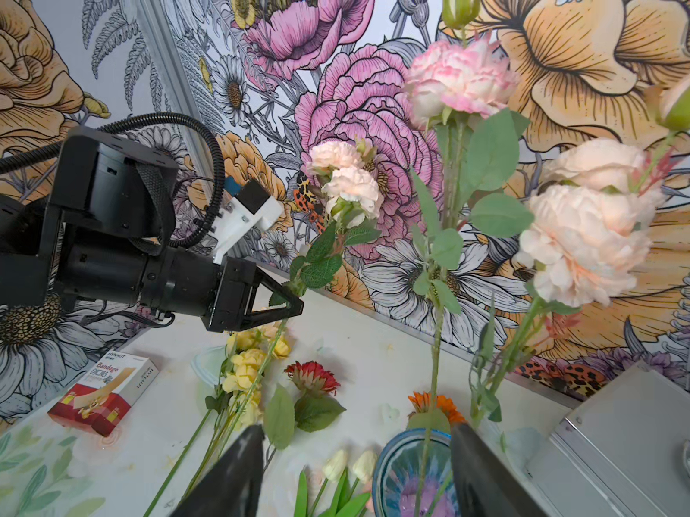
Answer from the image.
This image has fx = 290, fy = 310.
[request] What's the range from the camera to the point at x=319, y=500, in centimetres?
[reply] The point at x=319, y=500 sits about 40.6 centimeters away.
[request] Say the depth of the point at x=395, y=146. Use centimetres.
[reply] It's 46.7 centimeters away.
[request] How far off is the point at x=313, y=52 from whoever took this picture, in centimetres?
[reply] The point at x=313, y=52 sits about 46.8 centimeters away.
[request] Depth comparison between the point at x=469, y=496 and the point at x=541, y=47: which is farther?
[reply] I'd go with the point at x=541, y=47.
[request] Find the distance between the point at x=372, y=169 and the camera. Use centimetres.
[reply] The point at x=372, y=169 sits about 51.1 centimeters away.
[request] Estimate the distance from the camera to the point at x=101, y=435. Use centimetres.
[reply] Maybe 51.2 centimeters.
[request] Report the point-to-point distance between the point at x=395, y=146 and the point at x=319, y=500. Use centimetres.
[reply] That's roughly 51.0 centimeters.
